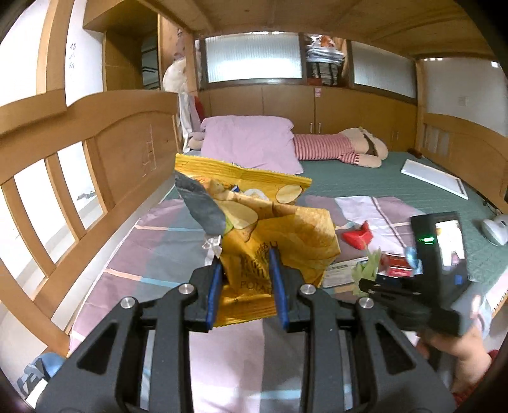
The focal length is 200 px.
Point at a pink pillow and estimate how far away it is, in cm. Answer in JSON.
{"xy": [260, 142], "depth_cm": 93.1}
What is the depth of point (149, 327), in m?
0.061
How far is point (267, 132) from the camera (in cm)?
97.7
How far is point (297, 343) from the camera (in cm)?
25.2
